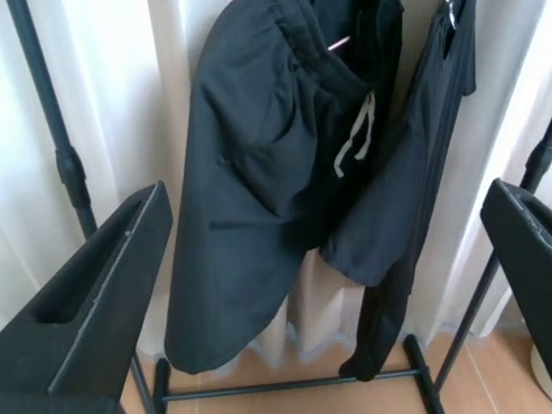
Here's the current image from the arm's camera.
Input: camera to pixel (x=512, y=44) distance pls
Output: roughly 28.0 in
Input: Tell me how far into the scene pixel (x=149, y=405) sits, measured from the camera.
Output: roughly 45.7 in
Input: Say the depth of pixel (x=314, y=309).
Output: roughly 45.3 in
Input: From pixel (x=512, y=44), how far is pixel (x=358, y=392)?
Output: roughly 38.0 in
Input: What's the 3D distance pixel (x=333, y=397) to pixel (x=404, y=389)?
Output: roughly 8.2 in
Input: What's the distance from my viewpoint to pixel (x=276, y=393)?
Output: roughly 47.1 in
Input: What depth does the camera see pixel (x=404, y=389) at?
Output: roughly 47.2 in
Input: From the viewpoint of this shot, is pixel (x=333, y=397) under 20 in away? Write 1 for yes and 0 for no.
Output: 0
